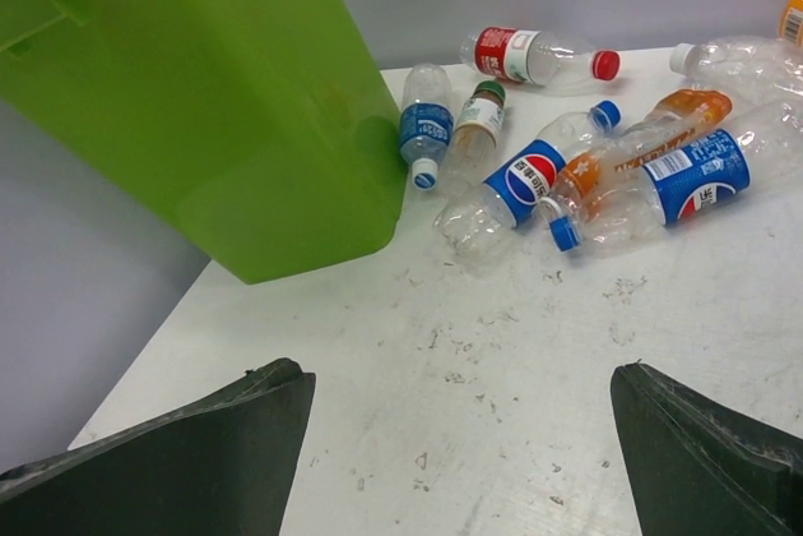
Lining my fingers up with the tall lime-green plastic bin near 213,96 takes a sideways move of 21.8 cm to the left.
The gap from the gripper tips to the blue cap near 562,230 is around 37.2 cm.
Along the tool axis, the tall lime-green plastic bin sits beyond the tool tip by 35.9 cm.
